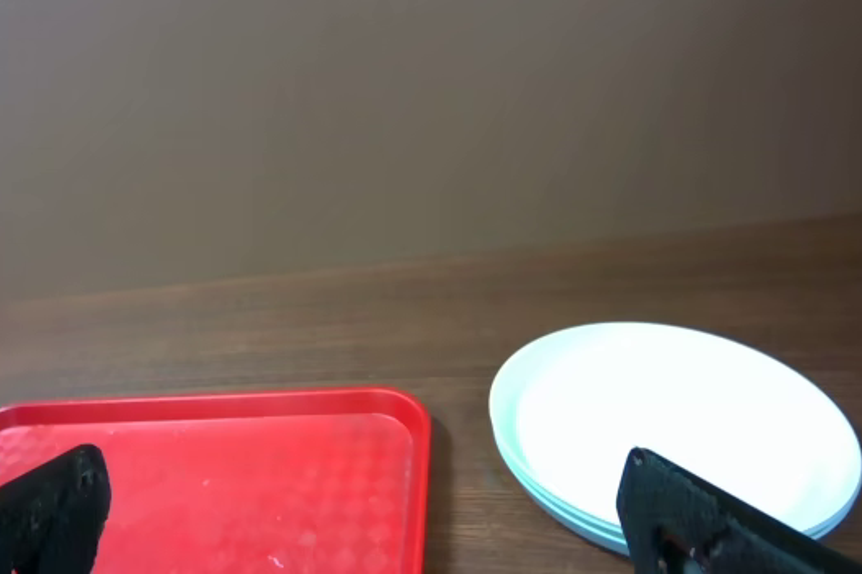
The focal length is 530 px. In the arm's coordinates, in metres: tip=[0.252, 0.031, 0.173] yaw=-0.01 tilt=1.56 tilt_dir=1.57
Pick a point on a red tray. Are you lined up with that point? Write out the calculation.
Red tray: pixel (267, 482)
Going straight down, the gripper lands: below the picture
Offset right in the picture ≈ -0.099 m
Offset up in the picture ≈ 0.184 m
Picture right, in the arm's axes = (cos(yaw), sin(yaw)) = (cos(-0.01), sin(-0.01)) = (1.000, -0.010)
Picture up, in the arm's axes = (-sin(yaw), cos(yaw)) = (0.010, 1.000)
Move = offset right × picture right + offset up × picture up = -0.099 × (1.000, -0.010) + 0.184 × (0.010, 1.000) = (-0.097, 0.185) m
Goal = tip + move = (0.252, 0.031) + (-0.097, 0.185) = (0.155, 0.216) m
Distance to move = √((-0.097)² + 0.185²) = 0.209 m
Lined up (within 0.02 m)? 0.209 ≥ 0.02, so no
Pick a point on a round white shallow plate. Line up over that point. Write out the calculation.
Round white shallow plate: pixel (610, 387)
Going straight down, the gripper lands: below the picture
Offset right in the picture ≈ 0.136 m
Offset up in the picture ≈ 0.224 m
Picture right, in the arm's axes = (cos(yaw), sin(yaw)) = (cos(-0.01), sin(-0.01)) = (1.000, -0.010)
Picture up, in the arm's axes = (-sin(yaw), cos(yaw)) = (0.010, 1.000)
Move = offset right × picture right + offset up × picture up = 0.136 × (1.000, -0.010) + 0.224 × (0.010, 1.000) = (0.138, 0.223) m
Goal = tip + move = (0.252, 0.031) + (0.138, 0.223) = (0.390, 0.254) m
Distance to move = √(0.138² + 0.223²) = 0.262 m
Already lined up (within 0.02 m)? 0.262 ≥ 0.02, so no
